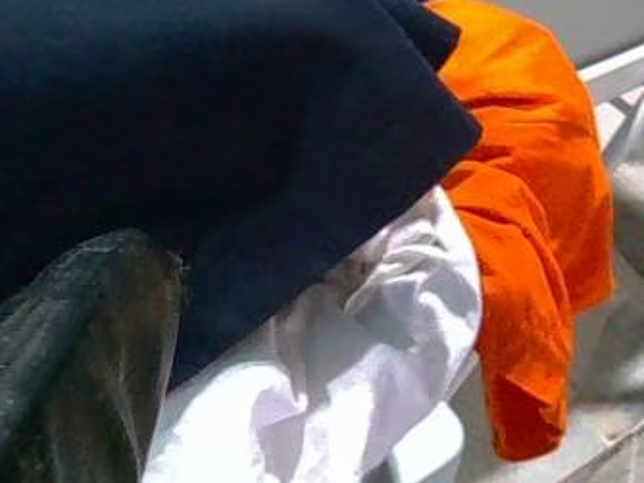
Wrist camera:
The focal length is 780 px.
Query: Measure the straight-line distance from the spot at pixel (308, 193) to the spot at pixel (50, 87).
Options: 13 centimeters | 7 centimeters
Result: 7 centimeters
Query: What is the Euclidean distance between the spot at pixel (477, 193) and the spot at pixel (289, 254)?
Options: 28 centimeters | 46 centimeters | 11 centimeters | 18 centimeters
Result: 11 centimeters
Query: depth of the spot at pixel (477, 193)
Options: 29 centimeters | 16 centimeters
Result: 29 centimeters
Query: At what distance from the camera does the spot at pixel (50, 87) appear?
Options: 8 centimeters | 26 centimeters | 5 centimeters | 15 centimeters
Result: 15 centimeters
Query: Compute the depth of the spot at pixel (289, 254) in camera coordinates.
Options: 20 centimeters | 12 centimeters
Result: 20 centimeters
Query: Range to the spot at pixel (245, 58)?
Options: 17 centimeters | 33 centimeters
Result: 17 centimeters
